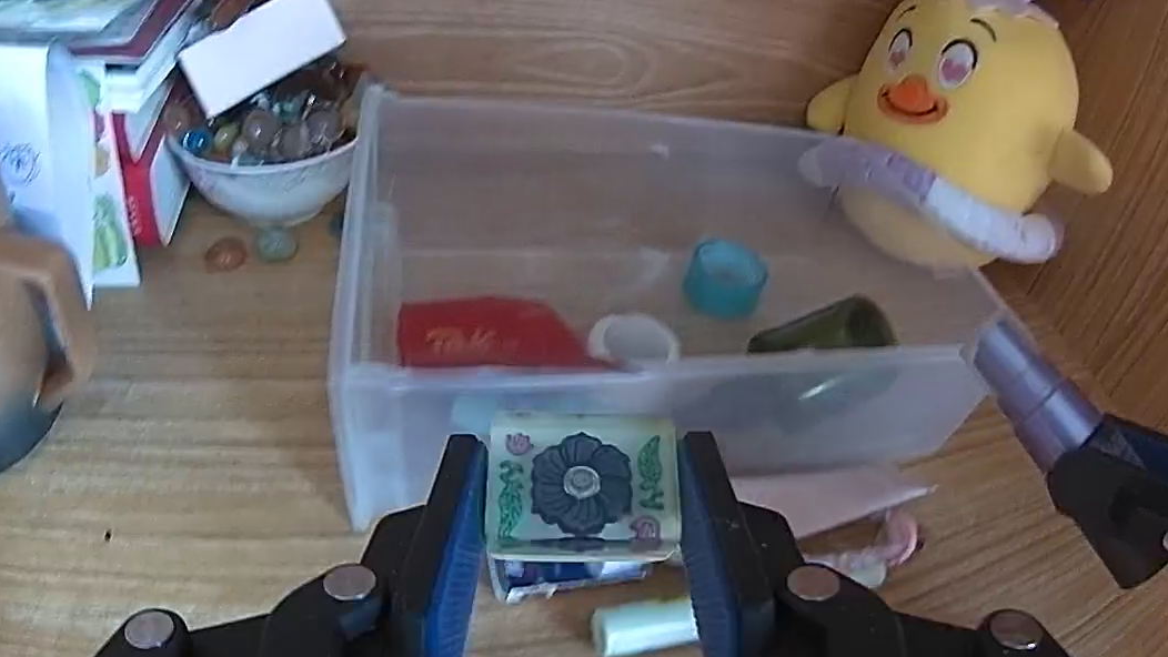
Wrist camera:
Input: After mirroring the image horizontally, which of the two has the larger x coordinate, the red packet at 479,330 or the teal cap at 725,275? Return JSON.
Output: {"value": "the red packet"}
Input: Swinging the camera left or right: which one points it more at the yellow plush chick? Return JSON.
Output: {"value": "right"}
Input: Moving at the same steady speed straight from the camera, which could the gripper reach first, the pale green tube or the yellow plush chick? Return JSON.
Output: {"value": "the pale green tube"}
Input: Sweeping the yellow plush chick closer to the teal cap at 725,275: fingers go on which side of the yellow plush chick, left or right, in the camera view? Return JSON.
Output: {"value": "right"}
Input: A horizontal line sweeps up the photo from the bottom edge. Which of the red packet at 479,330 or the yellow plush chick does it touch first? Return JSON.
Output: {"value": "the red packet"}
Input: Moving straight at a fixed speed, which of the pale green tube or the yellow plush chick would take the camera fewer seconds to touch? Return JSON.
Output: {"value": "the pale green tube"}
